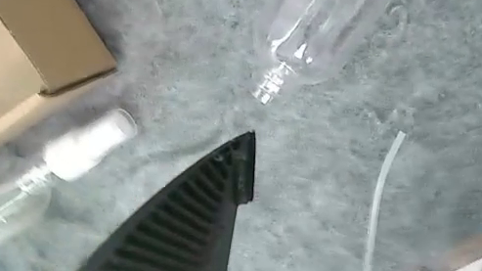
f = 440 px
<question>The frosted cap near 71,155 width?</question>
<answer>0.8 inches</answer>
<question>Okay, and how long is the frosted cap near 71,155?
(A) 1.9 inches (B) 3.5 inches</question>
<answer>A</answer>
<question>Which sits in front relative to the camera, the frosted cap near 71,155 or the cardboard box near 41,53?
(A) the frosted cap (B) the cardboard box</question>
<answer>B</answer>
